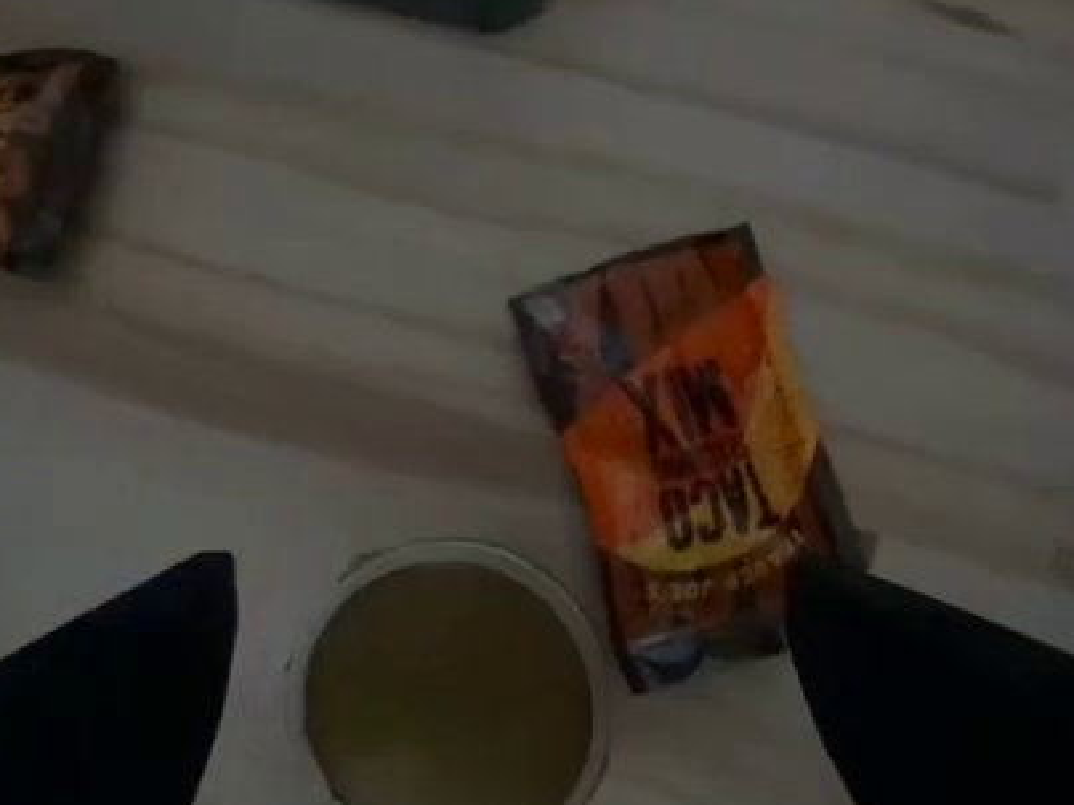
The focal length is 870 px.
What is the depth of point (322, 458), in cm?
27.3
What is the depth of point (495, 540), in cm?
26.5
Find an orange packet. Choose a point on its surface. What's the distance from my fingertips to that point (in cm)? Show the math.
Where the fingertips would meet: pixel (526, 585), depth ~ 10.9 cm
Orange packet: pixel (689, 458), depth ~ 24.8 cm
Forward = object depth - fingertip depth = 24.8 - 10.9 = 13.9 cm
Right of the fingertips ~ 6.0 cm
Down from the fingertips ~ -1.2 cm
Distance = sqrt(forward**2 + right**2 + down**2) = sqrt(13.9**2 + 6.0**2 + (-1.2)**2) = 15.2 cm
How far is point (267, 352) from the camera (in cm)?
27.9
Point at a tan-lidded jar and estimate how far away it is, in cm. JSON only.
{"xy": [450, 697], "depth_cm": 15.4}
